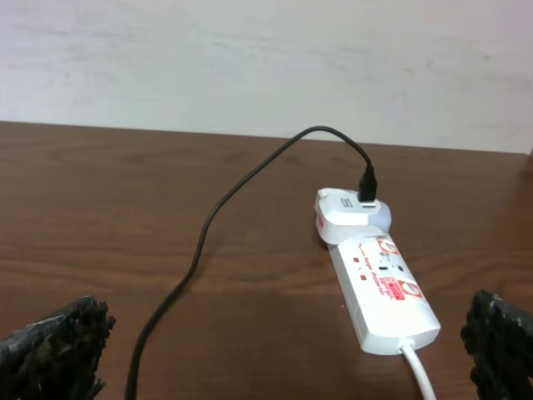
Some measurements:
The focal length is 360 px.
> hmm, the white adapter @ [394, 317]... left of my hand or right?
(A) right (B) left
A
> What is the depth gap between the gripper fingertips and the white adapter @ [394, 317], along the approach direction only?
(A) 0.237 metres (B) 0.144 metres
B
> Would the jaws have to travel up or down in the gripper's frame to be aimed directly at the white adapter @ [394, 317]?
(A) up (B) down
B
